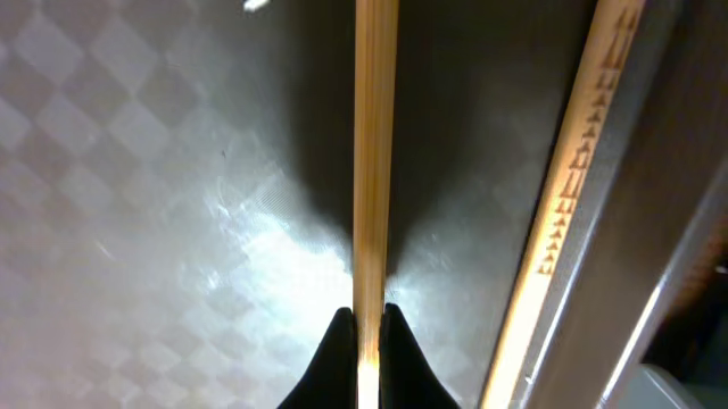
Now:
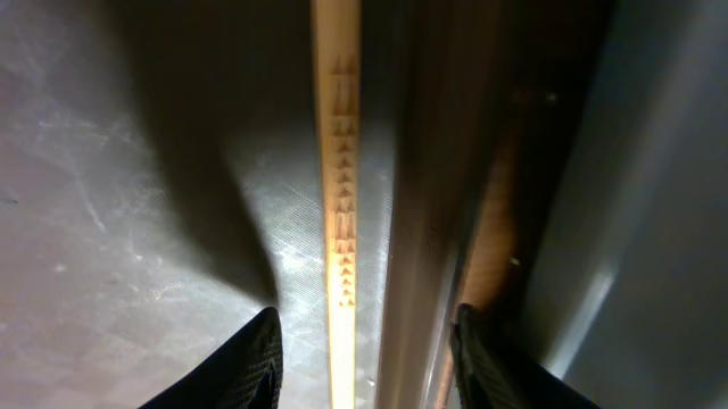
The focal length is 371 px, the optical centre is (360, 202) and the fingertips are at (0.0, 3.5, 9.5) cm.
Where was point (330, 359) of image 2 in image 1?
[500, 344]
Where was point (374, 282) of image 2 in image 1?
[576, 252]
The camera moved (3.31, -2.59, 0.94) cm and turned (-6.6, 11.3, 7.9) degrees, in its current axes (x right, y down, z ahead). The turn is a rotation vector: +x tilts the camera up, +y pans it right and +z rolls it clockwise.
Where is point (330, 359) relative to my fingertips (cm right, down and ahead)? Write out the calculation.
Match in image 1: (500, 344)
Lens distortion: small
With the camera's turn undone = (500, 344) rotated by (6.6, -11.3, -7.9) degrees = (432, 277)
Shift in x = 432 − 330 = 102 px
Pixels from centre = 432 − 360 = 72 px
Depth = (focal length × move right − pixels from centre × move ahead) ÷ shift = (371 × 3.31 − 72 × 0.94) ÷ 102 = (1228.01 − 67.68) ÷ 102 = 1160.33 ÷ 102 = 11.4 cm
Right of the camera = (x − centre x) × depth ÷ focal length = (330 − 360) × 11.4 ÷ 371 = -0.9 cm
Down from the camera = (y − centre y) × depth ÷ focal length = (359 − 202) × 11.4 ÷ 371 = 4.8 cm
From the fingertips = (right, down, depth) − fingertips = (-0.9, 4.8, 11.4) − (0.0, 3.5, 9.5) = (-0.9, 1.3, 1.9) cm
Between the fingers? no
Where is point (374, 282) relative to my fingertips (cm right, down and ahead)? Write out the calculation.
Match in image 1: (576, 252)
Lens distortion: small
With the camera's turn undone = (576, 252) rotated by (6.6, -11.3, -7.9) degrees = (488, 184)
Shift in x = 488 − 374 = 114 px
Pixels from centre = 488 − 360 = 128 px
Depth = (focal length × move right − pixels from centre × move ahead) ÷ shift = (371 × 3.31 − 128 × 0.94) ÷ 114 = (1228.01 − 120.32) ÷ 114 = 1107.69 ÷ 114 = 9.7 cm
Right of the camera = (x − centre x) × depth ÷ focal length = (374 − 360) × 9.7 ÷ 371 = 0.4 cm
Down from the camera = (y − centre y) × depth ÷ focal length = (282 − 202) × 9.7 ÷ 371 = 2.1 cm
From the fingertips = (right, down, depth) − fingertips = (0.4, 2.1, 9.7) − (0.0, 3.5, 9.5) = (0.4, -1.4, 0.2) cm
Between the fingers? maybe
